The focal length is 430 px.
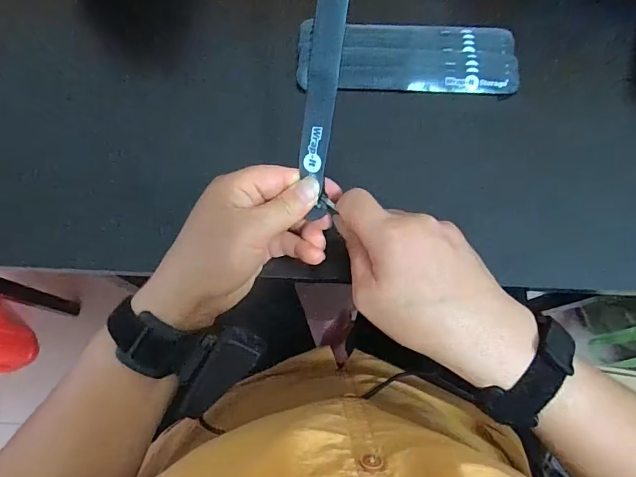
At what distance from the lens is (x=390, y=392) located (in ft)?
1.18

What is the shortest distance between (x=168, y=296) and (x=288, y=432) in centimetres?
11.0

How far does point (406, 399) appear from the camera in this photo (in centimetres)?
35.0

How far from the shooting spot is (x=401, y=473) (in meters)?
0.23

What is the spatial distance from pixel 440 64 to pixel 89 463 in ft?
1.36

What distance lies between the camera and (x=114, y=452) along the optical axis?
0.917ft

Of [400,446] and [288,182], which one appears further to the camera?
[288,182]

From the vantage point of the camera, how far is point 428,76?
0.39 metres

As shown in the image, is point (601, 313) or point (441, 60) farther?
point (601, 313)

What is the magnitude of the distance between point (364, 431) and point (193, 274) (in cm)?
14.4

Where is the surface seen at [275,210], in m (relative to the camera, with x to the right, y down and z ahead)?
(-0.029, -0.018, 0.284)

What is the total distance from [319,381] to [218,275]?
0.527 ft

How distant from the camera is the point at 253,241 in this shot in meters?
0.28

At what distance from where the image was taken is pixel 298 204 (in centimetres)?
29.7

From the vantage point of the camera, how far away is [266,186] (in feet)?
0.97

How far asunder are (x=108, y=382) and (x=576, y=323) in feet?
3.44

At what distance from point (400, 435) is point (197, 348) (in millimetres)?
142

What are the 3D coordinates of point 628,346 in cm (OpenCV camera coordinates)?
(62.7, 21.7, 86.2)

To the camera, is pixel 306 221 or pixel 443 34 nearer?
pixel 306 221

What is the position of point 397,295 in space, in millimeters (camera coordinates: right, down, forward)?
(47, 34, 252)

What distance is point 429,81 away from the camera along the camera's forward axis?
0.39 metres

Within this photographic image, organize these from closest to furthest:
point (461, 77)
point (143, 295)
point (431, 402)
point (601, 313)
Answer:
1. point (143, 295)
2. point (431, 402)
3. point (461, 77)
4. point (601, 313)

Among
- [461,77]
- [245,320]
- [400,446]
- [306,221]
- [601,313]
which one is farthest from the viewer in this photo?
[601,313]
